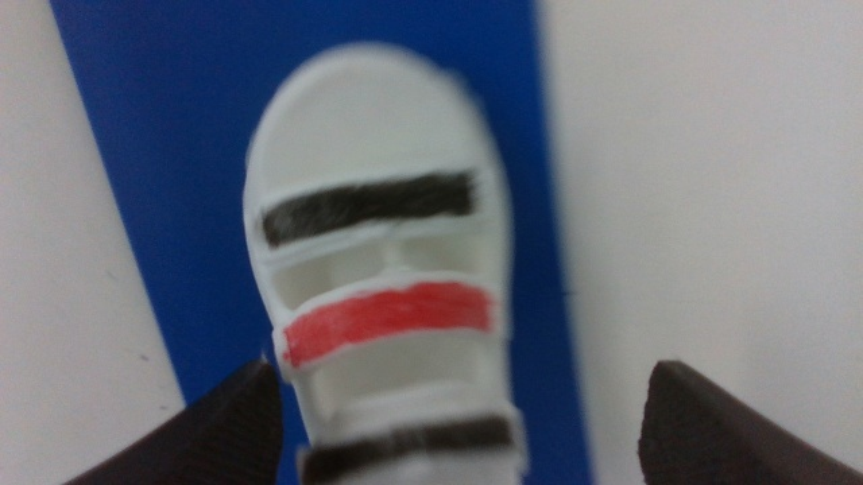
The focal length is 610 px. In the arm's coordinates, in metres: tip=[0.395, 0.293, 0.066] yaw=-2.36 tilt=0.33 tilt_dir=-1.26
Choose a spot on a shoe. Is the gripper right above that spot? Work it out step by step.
Shoe: at (379, 256)
Spot straight below the gripper: (460, 409)
Gap right in the picture ≈ -0.015 m
Gap up in the picture ≈ 0.030 m
Picture right, in the arm's axes = (cos(yaw), sin(yaw)) = (cos(-2.36), sin(-2.36)) = (-0.710, -0.704)
Picture up, in the arm's axes = (-sin(yaw), cos(yaw)) = (0.704, -0.710)
Move = gap right * picture right + gap up * picture up = -0.015 * (-0.710, -0.704) + 0.030 * (0.704, -0.710) = (0.032, -0.011) m
New position = tip + move = (0.395, 0.293) + (0.032, -0.011) = (0.427, 0.282) m
Distance to move = sqrt(0.032^2 + (-0.011)^2) = 0.034 m
Lined up (within 0.02 m)? 0.034 >= 0.02, so no
